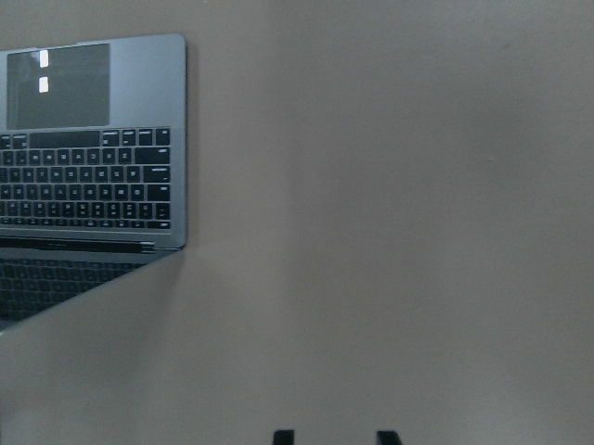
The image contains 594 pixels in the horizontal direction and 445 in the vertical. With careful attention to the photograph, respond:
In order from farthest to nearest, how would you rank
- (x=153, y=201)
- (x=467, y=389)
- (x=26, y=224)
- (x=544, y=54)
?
(x=26, y=224), (x=153, y=201), (x=467, y=389), (x=544, y=54)

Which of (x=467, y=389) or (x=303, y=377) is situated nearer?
(x=467, y=389)

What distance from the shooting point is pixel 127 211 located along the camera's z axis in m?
0.438

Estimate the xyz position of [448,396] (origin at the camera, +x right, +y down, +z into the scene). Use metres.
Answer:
(0.130, 0.151, 0.370)

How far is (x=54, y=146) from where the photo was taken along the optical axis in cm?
46.0

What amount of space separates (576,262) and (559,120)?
0.114m

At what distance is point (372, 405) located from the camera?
1.270 ft

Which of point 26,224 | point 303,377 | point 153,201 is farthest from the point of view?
point 26,224

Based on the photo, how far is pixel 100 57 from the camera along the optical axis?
1.457 feet

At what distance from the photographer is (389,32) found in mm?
376

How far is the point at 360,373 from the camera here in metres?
0.389

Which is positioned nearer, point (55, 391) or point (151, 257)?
point (151, 257)

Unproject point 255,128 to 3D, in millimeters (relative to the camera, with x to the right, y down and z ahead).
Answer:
(-41, -89, 409)

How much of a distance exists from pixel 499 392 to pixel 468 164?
0.194 m

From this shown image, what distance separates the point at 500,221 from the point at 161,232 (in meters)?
0.314

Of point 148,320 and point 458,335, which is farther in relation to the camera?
point 148,320

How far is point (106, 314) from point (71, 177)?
0.495ft

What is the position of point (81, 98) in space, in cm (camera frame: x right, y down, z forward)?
(-22.8, -12.9, 45.0)

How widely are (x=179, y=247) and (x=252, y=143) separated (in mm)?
126

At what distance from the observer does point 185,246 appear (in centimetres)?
43.1

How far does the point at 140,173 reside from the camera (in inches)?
17.05

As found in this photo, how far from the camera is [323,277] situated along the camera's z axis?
1.299ft

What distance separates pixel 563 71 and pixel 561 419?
0.281m
